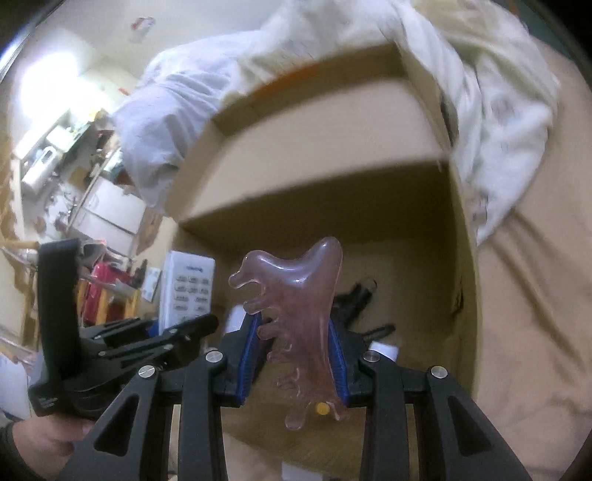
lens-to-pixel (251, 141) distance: 24.9 cm
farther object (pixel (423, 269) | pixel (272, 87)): Pixel (272, 87)
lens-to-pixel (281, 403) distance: 20.0 cm
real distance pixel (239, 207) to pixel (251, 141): 10.8 cm
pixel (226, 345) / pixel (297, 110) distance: 26.2 cm
